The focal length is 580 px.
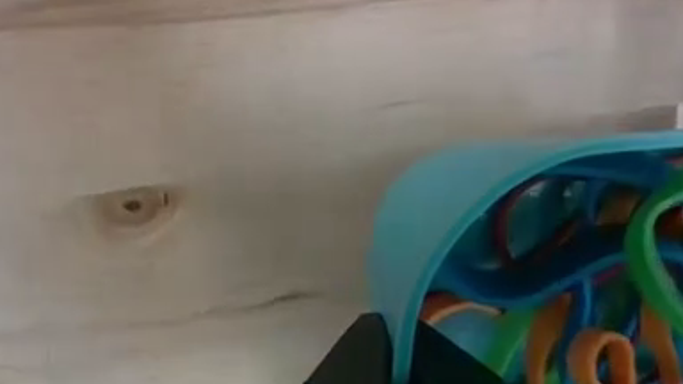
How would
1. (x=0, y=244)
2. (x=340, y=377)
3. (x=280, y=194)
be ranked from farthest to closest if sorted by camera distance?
(x=280, y=194) → (x=0, y=244) → (x=340, y=377)

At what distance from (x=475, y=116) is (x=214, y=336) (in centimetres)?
8.4

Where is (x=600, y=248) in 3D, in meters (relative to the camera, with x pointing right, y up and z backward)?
(0.058, -0.013, -0.129)

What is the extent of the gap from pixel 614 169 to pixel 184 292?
9.9cm

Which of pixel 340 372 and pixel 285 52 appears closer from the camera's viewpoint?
pixel 340 372

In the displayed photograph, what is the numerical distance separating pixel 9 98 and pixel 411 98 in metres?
0.086

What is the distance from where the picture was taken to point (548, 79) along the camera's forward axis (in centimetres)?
15.4

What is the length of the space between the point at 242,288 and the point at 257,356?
1.7 centimetres

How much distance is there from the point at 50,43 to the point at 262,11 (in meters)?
0.042

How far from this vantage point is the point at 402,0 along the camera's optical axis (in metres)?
0.136

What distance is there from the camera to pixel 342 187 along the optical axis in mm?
137

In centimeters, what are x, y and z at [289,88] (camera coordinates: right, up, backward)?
(-1.2, 2.3, -12.9)

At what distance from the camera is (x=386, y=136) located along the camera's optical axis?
0.457 ft

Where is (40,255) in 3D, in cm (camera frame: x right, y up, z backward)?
(-6.1, -1.3, -11.4)

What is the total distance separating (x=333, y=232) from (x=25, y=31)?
75 mm

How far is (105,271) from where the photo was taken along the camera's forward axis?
0.120 m

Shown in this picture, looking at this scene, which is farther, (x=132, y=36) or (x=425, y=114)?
(x=425, y=114)

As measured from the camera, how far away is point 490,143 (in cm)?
14.9

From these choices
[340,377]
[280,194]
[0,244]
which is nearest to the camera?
[340,377]

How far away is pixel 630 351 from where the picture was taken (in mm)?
132

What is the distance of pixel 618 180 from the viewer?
0.425ft

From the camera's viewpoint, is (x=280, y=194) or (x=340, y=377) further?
(x=280, y=194)

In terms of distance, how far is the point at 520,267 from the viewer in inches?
5.15
